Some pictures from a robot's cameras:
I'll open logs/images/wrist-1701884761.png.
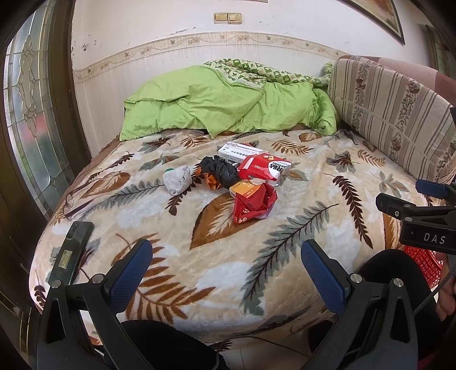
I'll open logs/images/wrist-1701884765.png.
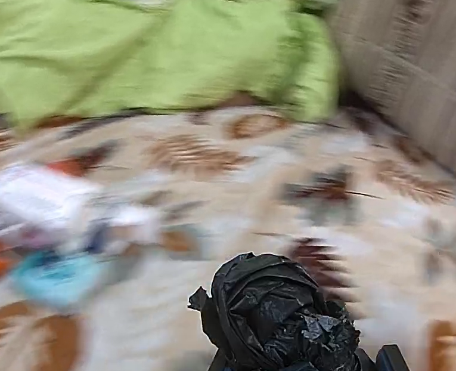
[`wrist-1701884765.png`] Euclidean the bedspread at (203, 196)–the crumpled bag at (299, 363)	0.349 m.
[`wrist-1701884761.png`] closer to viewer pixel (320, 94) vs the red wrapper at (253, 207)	The red wrapper at (253, 207).
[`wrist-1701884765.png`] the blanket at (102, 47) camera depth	0.602 m.
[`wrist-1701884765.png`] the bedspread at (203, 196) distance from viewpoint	0.433 m.
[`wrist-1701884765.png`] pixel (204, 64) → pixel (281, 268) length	0.652 m.
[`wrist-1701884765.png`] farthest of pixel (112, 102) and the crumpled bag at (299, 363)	Pixel (112, 102).
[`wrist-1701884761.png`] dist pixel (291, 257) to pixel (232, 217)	0.122 m.
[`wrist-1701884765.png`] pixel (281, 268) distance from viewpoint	0.102 m.
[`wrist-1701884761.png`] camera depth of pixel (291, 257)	0.230 m.
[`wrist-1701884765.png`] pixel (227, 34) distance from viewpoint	0.712 m.
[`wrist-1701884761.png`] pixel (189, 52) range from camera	0.786 m.
